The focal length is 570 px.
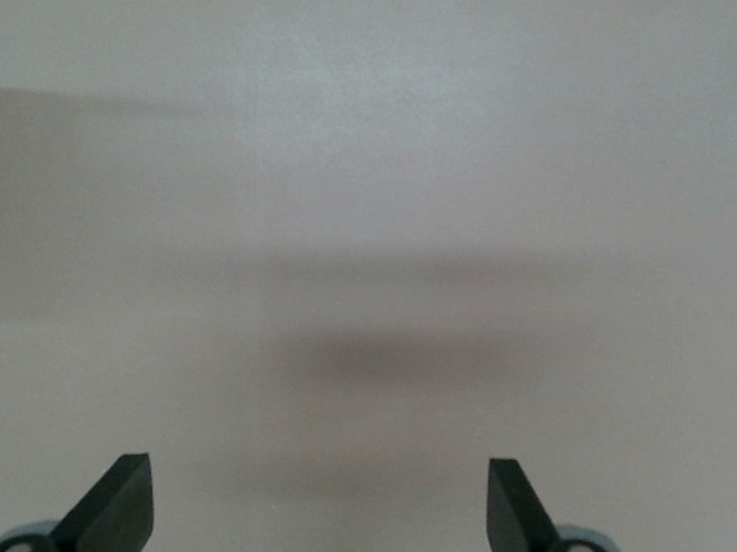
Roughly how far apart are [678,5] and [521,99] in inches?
6.07

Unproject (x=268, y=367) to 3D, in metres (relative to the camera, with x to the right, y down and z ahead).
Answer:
(-0.097, 0.089, 0.558)

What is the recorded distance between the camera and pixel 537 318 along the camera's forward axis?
1.785 ft

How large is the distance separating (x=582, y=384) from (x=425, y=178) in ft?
0.82

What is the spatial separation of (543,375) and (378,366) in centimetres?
16.0

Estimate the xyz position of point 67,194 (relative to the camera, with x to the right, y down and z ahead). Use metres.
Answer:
(-0.283, -0.076, 0.531)

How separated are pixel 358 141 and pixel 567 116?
0.19 m

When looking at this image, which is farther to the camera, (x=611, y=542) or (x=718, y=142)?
(x=611, y=542)

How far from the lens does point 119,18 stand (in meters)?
0.50

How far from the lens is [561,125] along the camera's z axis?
51.0cm

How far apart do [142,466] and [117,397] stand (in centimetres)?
47.1

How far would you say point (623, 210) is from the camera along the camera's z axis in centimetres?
52.3

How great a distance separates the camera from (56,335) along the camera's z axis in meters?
0.56

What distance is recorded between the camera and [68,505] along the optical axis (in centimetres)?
59.1

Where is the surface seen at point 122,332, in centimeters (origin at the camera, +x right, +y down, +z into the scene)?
(-24.0, 5.5, 55.5)

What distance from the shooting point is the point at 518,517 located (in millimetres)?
120

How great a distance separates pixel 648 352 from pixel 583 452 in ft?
0.38

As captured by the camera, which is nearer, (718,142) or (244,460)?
(718,142)

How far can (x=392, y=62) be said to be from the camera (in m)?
0.50

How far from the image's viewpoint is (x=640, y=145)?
51.2cm
